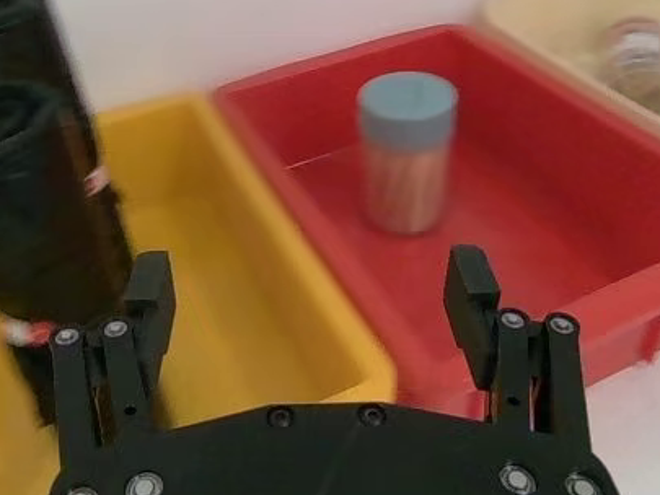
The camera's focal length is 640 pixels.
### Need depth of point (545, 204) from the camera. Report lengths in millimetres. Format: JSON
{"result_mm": 394}

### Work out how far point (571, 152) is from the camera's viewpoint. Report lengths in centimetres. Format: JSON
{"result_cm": 36.2}

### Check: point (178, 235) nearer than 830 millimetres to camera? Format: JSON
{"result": true}

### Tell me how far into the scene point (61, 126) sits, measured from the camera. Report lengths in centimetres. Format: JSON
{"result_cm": 19.9}

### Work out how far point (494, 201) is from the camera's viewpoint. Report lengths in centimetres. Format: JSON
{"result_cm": 40.0}

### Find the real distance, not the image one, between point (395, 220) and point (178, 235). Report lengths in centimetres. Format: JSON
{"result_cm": 12.7}

